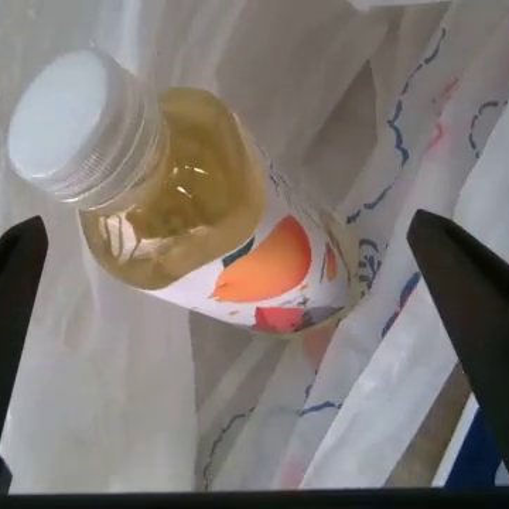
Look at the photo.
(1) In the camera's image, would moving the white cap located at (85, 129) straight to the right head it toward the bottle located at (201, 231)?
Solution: yes
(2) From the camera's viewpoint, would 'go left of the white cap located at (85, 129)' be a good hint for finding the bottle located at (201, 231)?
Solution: no
